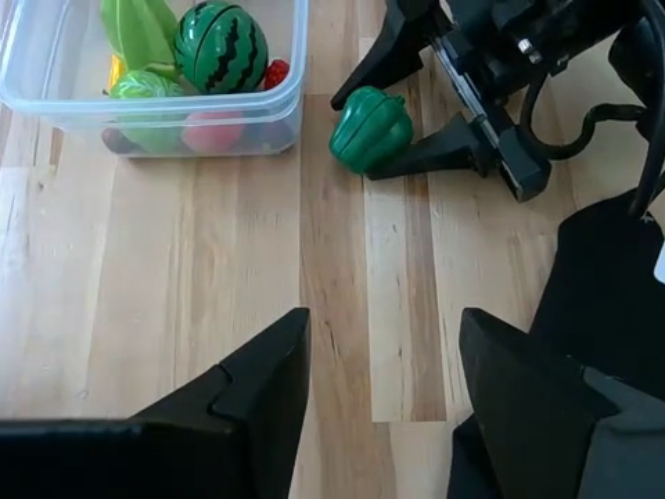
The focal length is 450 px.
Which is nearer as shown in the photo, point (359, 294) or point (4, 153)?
point (359, 294)

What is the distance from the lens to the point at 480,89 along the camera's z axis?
265mm

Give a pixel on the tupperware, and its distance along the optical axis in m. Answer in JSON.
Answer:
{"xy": [74, 118], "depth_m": 0.266}

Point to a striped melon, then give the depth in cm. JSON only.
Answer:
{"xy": [219, 46], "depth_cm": 28.4}

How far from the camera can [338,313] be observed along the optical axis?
28.2 cm

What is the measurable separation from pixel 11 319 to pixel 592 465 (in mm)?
335

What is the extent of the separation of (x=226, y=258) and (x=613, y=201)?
0.844ft

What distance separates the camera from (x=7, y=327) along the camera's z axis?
0.291 m

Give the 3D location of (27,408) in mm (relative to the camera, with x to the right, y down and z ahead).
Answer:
(-184, 96, 276)

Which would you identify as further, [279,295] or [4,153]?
[4,153]

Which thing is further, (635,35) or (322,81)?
(322,81)

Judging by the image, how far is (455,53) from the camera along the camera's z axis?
0.265 meters

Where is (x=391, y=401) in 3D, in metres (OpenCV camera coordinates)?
(0.035, 0.089, 0.262)

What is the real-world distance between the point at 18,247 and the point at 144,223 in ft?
0.284

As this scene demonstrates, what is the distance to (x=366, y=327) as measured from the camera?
27.8 centimetres

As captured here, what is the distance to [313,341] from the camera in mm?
278

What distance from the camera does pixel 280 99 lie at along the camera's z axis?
0.241 metres

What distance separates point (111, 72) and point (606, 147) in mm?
356

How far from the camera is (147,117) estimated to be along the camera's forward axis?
0.263 m
